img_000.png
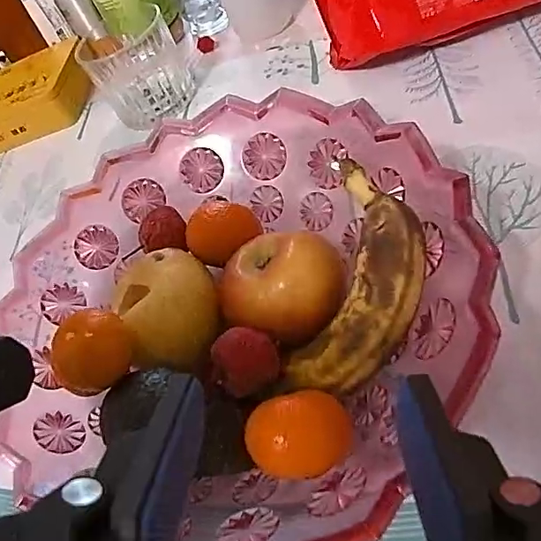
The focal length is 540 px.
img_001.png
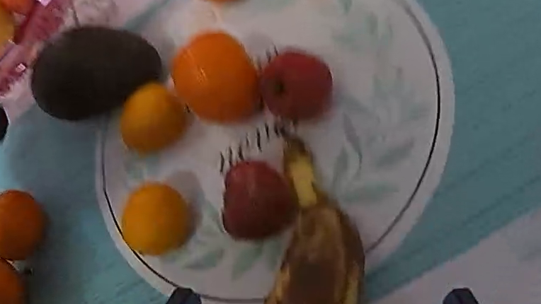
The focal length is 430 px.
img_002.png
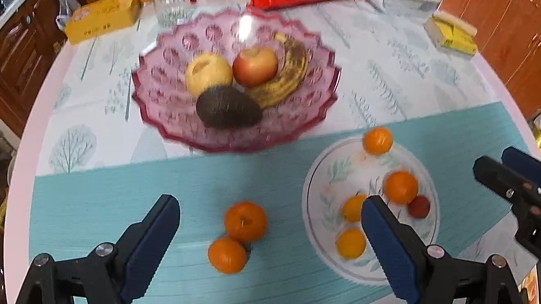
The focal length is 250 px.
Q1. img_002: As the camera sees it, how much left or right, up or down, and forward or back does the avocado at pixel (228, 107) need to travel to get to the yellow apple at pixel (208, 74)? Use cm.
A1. left 3 centimeters, up 5 centimeters, forward 3 centimeters

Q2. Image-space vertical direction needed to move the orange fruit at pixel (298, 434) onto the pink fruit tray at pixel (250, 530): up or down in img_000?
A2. down

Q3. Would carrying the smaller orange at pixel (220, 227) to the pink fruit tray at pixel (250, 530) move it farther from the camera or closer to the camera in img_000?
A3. closer

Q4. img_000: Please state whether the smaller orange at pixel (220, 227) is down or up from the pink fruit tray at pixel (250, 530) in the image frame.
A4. up

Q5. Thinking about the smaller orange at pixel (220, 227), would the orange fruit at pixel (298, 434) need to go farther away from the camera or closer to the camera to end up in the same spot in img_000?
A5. farther

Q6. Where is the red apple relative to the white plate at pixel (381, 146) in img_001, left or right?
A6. left

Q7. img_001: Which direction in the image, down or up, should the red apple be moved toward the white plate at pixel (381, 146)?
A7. down

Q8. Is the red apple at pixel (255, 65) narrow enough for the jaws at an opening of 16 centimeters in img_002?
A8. yes

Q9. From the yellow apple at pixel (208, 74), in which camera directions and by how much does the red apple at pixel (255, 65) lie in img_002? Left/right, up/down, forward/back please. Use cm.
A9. right 6 centimeters, up 2 centimeters, forward 2 centimeters

